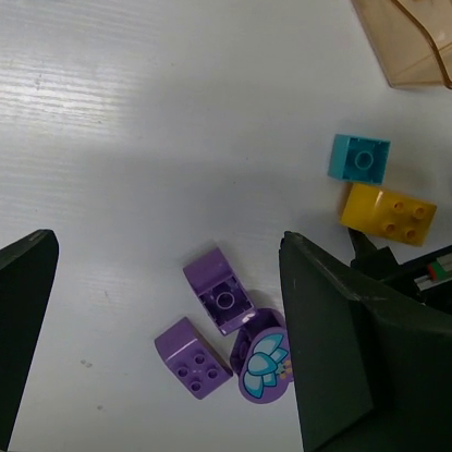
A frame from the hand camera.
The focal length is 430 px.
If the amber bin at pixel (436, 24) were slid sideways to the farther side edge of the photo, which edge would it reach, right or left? left
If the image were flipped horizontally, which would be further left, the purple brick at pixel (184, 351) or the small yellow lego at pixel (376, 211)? the small yellow lego
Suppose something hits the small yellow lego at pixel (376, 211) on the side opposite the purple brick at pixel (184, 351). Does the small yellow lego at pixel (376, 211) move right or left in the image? left
